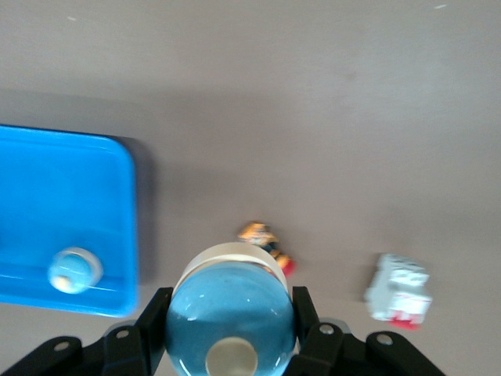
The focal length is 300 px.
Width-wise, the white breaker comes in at seventy-seven millimetres.
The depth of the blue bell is one hundred eighteen millimetres.
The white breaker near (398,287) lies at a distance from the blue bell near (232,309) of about three hundred nine millimetres.
